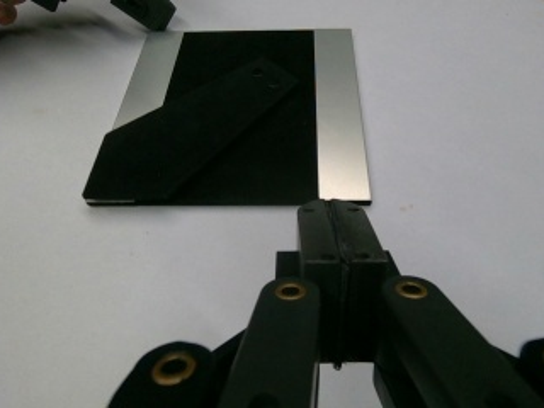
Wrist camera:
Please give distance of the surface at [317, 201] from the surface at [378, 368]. around 5.7 centimeters
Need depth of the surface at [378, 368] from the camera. around 7.5 centimeters
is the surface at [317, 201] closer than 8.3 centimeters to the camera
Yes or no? no
